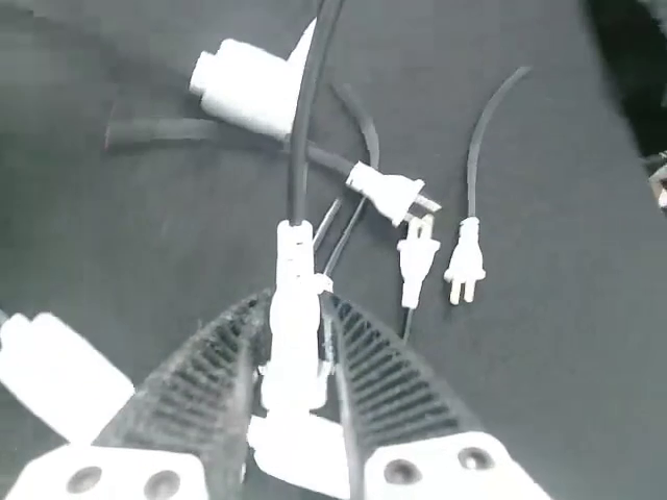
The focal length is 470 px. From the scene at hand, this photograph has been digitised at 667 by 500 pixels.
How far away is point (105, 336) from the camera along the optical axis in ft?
0.711

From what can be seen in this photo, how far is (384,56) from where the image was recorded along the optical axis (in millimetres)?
293

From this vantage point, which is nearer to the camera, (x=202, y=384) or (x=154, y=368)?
(x=202, y=384)

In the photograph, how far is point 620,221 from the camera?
0.354 meters

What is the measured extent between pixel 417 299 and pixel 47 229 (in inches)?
7.63

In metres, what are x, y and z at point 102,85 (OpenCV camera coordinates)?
(-0.109, -0.076, 0.229)

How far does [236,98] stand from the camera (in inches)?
9.39

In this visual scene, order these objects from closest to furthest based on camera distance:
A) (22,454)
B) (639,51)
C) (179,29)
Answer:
(22,454) → (179,29) → (639,51)

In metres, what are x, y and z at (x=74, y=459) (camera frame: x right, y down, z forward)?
(-0.040, 0.034, 0.075)

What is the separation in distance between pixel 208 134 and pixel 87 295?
0.321 feet

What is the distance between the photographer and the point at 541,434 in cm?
30.1

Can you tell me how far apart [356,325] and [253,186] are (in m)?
0.151

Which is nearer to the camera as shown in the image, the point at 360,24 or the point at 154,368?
the point at 154,368

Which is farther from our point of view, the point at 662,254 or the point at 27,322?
the point at 662,254

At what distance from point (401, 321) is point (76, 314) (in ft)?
0.551

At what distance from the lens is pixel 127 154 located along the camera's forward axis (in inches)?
9.06

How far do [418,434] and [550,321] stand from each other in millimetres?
266

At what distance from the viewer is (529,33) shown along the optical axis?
34.4cm

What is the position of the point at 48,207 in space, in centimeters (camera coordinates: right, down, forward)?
(-12.6, -1.6, 21.5)

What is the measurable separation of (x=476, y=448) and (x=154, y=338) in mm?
180

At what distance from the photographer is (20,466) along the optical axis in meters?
0.198

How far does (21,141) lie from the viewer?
8.42 inches

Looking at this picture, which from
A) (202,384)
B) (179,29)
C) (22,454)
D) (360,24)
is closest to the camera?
(202,384)
